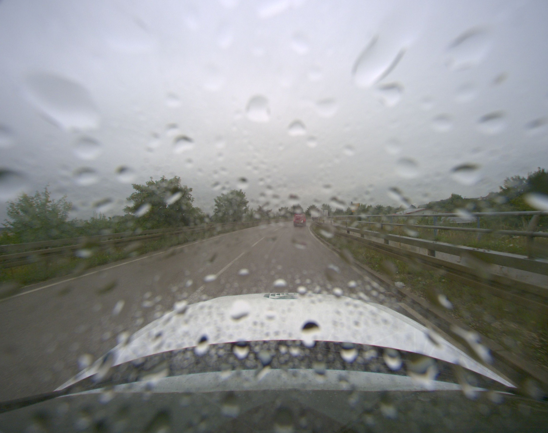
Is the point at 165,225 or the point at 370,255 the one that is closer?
the point at 370,255

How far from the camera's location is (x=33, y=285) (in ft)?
15.5

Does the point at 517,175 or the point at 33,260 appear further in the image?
the point at 517,175

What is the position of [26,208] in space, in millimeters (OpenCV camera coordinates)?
(-11879, -327, 9686)

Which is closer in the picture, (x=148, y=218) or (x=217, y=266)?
(x=217, y=266)

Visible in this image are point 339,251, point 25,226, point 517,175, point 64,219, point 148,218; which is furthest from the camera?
point 517,175

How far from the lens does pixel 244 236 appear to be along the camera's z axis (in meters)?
16.2

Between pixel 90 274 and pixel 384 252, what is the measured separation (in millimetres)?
8086

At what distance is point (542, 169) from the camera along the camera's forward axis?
24.4 metres

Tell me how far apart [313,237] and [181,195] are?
40.8ft

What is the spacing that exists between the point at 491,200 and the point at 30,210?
4650cm

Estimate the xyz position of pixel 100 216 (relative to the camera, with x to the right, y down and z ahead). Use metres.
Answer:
(-10.23, 0.09, 11.80)

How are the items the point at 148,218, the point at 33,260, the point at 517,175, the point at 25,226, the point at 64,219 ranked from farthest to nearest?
the point at 517,175 → the point at 148,218 → the point at 25,226 → the point at 64,219 → the point at 33,260

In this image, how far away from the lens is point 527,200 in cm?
2382

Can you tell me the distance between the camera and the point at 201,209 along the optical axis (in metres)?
20.5

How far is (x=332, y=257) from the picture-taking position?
7.49m

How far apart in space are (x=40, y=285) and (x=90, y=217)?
8541 millimetres

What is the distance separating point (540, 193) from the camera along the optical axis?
22.5 m

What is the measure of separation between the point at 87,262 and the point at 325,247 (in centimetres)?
882

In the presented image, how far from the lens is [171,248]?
10.1 metres

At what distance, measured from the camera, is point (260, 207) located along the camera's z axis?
50.7 m

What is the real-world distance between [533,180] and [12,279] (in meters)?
41.8

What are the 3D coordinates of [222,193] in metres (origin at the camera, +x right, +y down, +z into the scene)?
(-9.16, -3.56, 33.72)
